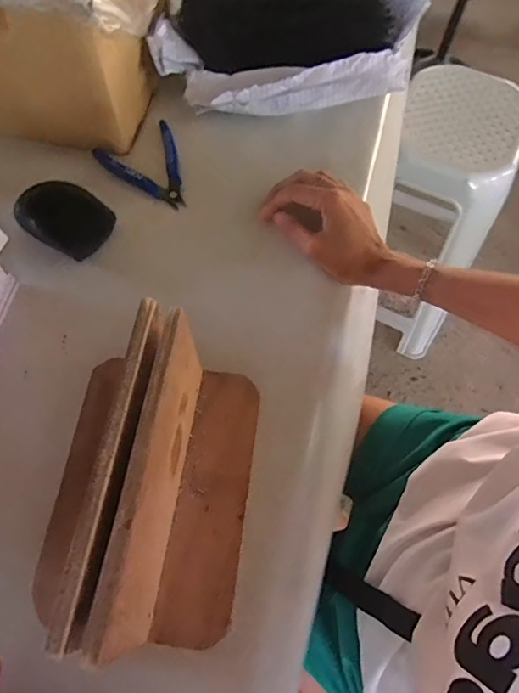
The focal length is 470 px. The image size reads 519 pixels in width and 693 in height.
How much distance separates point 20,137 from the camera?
1.636 feet

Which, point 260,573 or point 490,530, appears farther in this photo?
point 260,573

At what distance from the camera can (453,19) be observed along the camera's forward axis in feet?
5.13

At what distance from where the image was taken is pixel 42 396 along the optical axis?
41.7 centimetres

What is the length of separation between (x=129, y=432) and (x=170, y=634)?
148 mm

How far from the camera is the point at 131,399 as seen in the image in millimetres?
278

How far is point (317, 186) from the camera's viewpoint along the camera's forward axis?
0.44 m

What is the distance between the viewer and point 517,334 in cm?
40.3

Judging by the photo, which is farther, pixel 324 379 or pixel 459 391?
pixel 459 391

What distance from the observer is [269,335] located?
43.2cm

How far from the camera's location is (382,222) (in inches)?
25.94

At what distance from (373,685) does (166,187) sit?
49.8cm

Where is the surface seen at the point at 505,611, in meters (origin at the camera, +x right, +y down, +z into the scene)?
(0.133, 0.143, 0.256)

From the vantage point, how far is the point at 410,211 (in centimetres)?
136.7

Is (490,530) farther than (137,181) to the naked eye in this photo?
No

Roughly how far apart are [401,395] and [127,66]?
99.2cm

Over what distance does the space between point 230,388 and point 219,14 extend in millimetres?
418

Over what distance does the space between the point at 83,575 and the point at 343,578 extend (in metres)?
0.31

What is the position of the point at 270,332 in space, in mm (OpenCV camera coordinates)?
(10, -13, 434)

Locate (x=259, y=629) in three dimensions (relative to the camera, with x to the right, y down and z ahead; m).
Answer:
(0.000, 0.198, 0.331)

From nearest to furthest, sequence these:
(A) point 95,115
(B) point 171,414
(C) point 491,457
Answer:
(B) point 171,414 < (C) point 491,457 < (A) point 95,115

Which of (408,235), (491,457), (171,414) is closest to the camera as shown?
(171,414)

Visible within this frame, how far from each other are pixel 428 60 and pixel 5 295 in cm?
182.2
